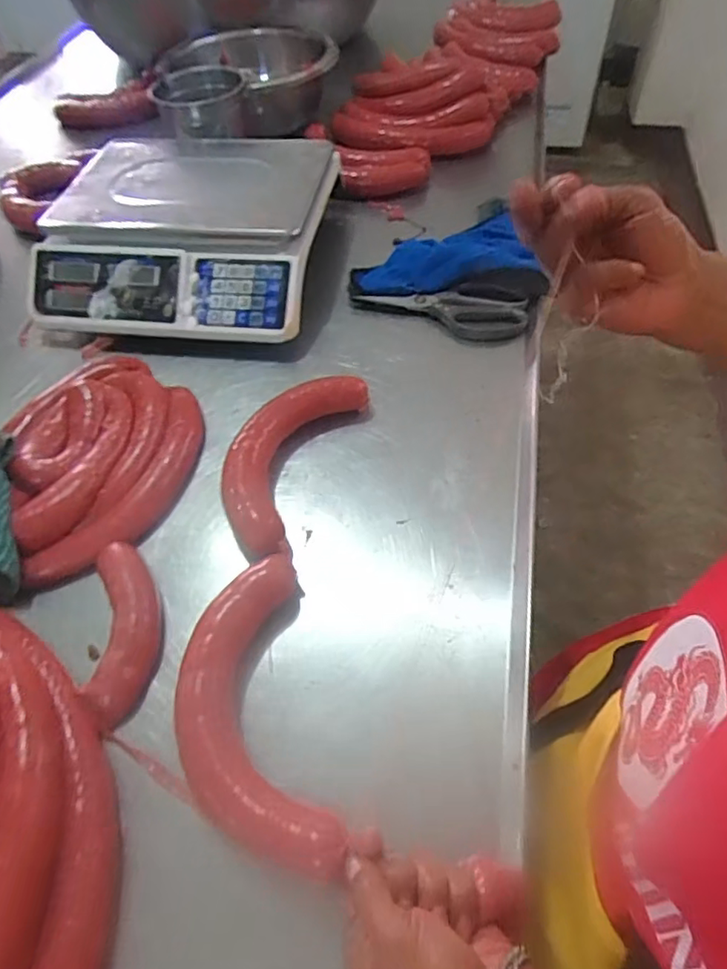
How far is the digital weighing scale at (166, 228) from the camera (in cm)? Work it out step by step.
Edge pixels: (31, 249), (312, 247)
Actual size ≈ 35.6 cm
Apparent size = √((312 − 31)² + (249 − 247)²) = 281 px
Focal length ≈ 590 px
Depth = focal length × actual size ÷ apparent size = 590 × 35.6 ÷ 281 = 74.7 cm
